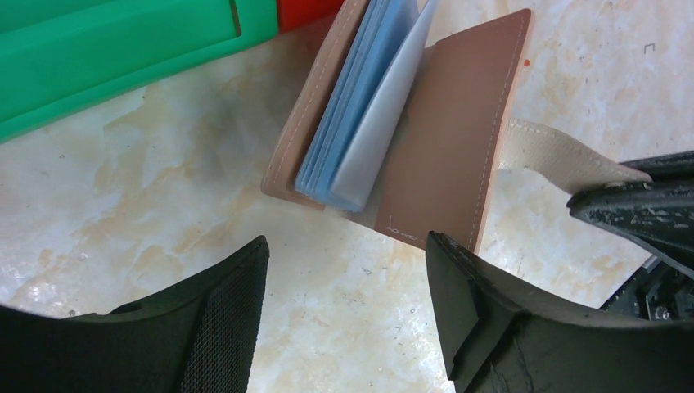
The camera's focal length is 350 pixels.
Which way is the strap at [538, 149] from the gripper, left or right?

right

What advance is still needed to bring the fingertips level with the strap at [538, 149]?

approx. 2.6cm

